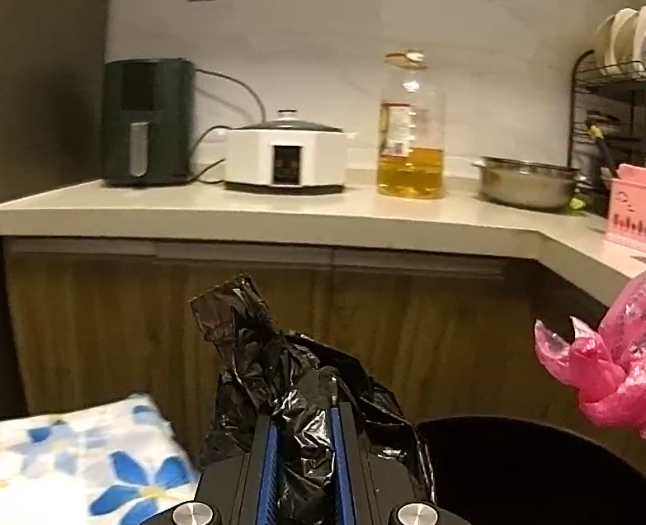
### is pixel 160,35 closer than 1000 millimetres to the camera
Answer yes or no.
no

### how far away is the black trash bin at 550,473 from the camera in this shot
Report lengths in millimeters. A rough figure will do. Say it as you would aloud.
three hundred forty-seven millimetres

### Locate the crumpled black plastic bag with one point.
288,382

